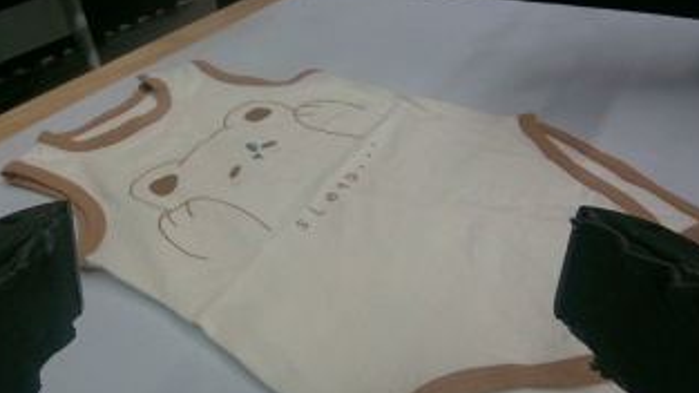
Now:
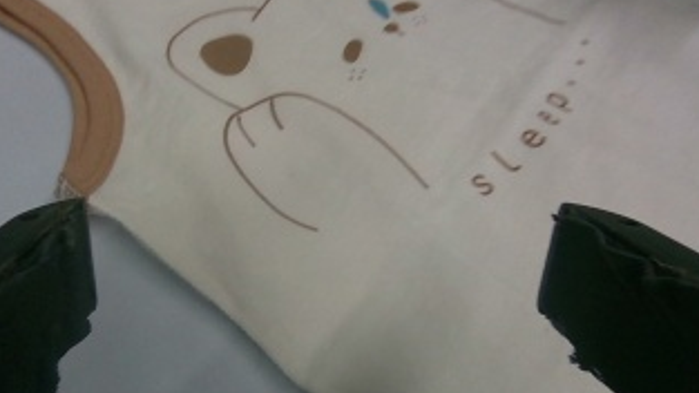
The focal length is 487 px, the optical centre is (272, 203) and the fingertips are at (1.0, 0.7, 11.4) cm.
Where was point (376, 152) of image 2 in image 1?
[243, 218]
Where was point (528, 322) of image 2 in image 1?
[324, 288]
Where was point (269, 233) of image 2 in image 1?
[181, 263]
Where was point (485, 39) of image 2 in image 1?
[313, 152]
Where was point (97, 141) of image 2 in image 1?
[91, 236]
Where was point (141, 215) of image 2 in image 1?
[114, 264]
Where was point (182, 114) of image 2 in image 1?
[137, 217]
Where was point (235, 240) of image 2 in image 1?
[163, 268]
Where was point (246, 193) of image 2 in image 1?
[170, 247]
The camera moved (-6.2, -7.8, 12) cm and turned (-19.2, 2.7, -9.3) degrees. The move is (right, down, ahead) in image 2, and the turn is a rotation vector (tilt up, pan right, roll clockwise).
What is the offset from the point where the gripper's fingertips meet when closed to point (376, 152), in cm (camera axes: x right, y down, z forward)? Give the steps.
Match in image 1: (243, 218)
Lens distortion: small
Corrected for the turn = (243, 218) rotated by (19.2, -2.7, 9.3) degrees = (229, 43)
Shift in x = 229 - 376 = -147 px
Pixels from centre = 229 - 272 = -43 px
Depth = (focal length * move right - pixels from centre * move ahead) / shift = (487 * (-6.2) - (-43) * 12) / (-147) = (-3019.4 - (-516)) / (-147) = -2503.4 / (-147) = 17.0 cm
Right of the camera = (x - centre x) * depth / focal length = (376 - 272) * 17.0 / 487 = 3.6 cm
Down from the camera = (y - centre y) * depth / focal length = (152 - 203) * 17.0 / 487 = -1.8 cm
From the fingertips = (right, down, depth) - fingertips = (3.6, -1.8, 17.0) - (1.0, 0.7, 11.4) = (2.6, -2.5, 5.6) cm
Would closing now pinch that exact spot? no
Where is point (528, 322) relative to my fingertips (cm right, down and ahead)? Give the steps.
Match in image 1: (324, 288)
Lens distortion: small
Corrected for the turn = (324, 288) rotated by (19.2, -2.7, 9.3) degrees = (300, 129)
Shift in x = 300 - 528 = -228 px
Pixels from centre = 300 - 272 = 28 px
Depth = (focal length * move right - pixels from centre * move ahead) / shift = (487 * (-6.2) - 28 * 12) / (-228) = (-3019.4 - 336) / (-228) = -3355.4 / (-228) = 14.7 cm
Right of the camera = (x - centre x) * depth / focal length = (528 - 272) * 14.7 / 487 = 7.7 cm
Down from the camera = (y - centre y) * depth / focal length = (322 - 203) * 14.7 / 487 = 3.6 cm
From the fingertips = (right, down, depth) - fingertips = (7.7, 3.6, 14.7) - (1.0, 0.7, 11.4) = (6.7, 2.9, 3.3) cm
Would closing now pinch that exact spot? no
